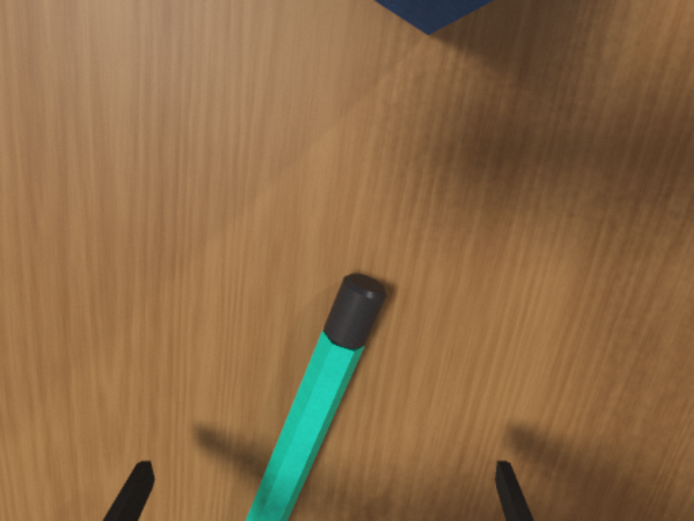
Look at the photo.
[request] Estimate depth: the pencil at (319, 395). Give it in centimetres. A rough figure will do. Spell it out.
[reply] Twelve centimetres.
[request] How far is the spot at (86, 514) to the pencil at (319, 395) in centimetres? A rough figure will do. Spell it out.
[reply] Eight centimetres.
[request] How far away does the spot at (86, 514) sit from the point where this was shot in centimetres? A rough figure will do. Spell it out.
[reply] Fourteen centimetres.
